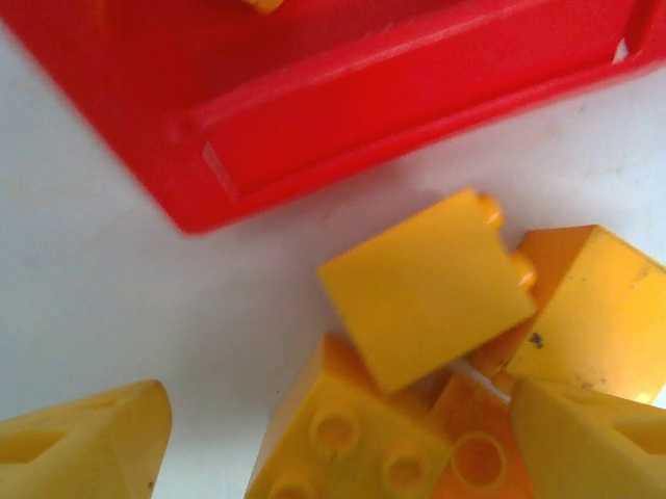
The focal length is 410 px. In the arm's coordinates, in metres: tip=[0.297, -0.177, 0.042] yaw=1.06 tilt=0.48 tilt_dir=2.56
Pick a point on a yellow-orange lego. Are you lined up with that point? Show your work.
Yellow-orange lego: pixel (338, 441)
Where the gripper would land: (340, 401)
Gap right in the image ≈ -0.001 m
Gap up in the image ≈ -0.004 m
Image right, in the arm's axes = (cos(yaw), sin(yaw)) = (cos(1.06), sin(1.06)) = (0.489, 0.872)
Image up, in the arm's axes = (-sin(yaw), cos(yaw)) = (-0.872, 0.489)
Move = gap right × image right + gap up × image up = -0.001 × (0.489, 0.872) + (-0.004) × (-0.872, 0.489) = (0.003, -0.003) m
Goal = tip + move = (0.297, -0.177) + (0.003, -0.003) = (0.300, -0.180) m
Distance to move = √(0.003² + (-0.003)²) = 0.004 m
Lined up (within 0.02 m)? 0.004 < 0.02, so yes
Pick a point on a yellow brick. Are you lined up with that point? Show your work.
Yellow brick: pixel (595, 335)
Where the gripper would land: (340, 401)
Gap right in the image ≈ 0.056 m
Gap up in the image ≈ 0.014 m
Image right, in the arm's axes = (cos(yaw), sin(yaw)) = (cos(1.06), sin(1.06)) = (0.489, 0.872)
Image up, in the arm's axes = (-sin(yaw), cos(yaw)) = (-0.872, 0.489)
Move = gap right × image right + gap up × image up = 0.056 × (0.489, 0.872) + 0.014 × (-0.872, 0.489) = (0.015, 0.056) m
Goal = tip + move = (0.297, -0.177) + (0.015, 0.056) = (0.312, -0.121) m
Distance to move = √(0.015² + 0.056²) = 0.058 m
Lined up (within 0.02 m)? 0.058 ≥ 0.02, so no
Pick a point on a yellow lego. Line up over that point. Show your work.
Yellow lego: pixel (431, 288)
Where the gripper would land: (340, 401)
Gap right in the image ≈ 0.020 m
Gap up in the image ≈ 0.026 m
Image right, in the arm's axes = (cos(yaw), sin(yaw)) = (cos(1.06), sin(1.06)) = (0.489, 0.872)
Image up, in the arm's axes = (-sin(yaw), cos(yaw)) = (-0.872, 0.489)
Move = gap right × image right + gap up × image up = 0.020 × (0.489, 0.872) + 0.026 × (-0.872, 0.489) = (-0.013, 0.030) m
Goal = tip + move = (0.297, -0.177) + (-0.013, 0.030) = (0.284, -0.147) m
Distance to move = √((-0.013)² + 0.030²) = 0.033 m
Lined up before moving (within 0.02 m)? 0.033 ≥ 0.02, so no
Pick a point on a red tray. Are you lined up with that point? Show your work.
Red tray: pixel (236, 109)
Where the gripper would land: (340, 401)
Gap right in the image ≈ -0.020 m
Gap up in the image ≈ 0.060 m
Image right, in the arm's axes = (cos(yaw), sin(yaw)) = (cos(1.06), sin(1.06)) = (0.489, 0.872)
Image up, in the arm's axes = (-sin(yaw), cos(yaw)) = (-0.872, 0.489)
Move = gap right × image right + gap up × image up = -0.020 × (0.489, 0.872) + 0.060 × (-0.872, 0.489) = (-0.062, 0.012) m
Goal = tip + move = (0.297, -0.177) + (-0.062, 0.012) = (0.235, -0.165) m
Distance to move = √((-0.062)² + 0.012²) = 0.063 m
Lined up (within 0.02 m)? 0.063 ≥ 0.02, so no
